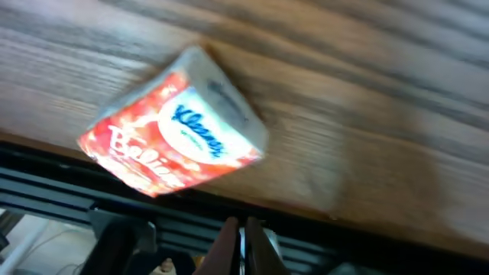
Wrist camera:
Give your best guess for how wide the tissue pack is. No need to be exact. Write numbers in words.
Five centimetres
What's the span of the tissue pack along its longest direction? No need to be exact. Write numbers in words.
Seven centimetres
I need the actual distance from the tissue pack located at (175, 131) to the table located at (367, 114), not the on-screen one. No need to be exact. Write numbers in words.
Nine centimetres
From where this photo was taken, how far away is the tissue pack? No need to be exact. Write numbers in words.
Nine centimetres
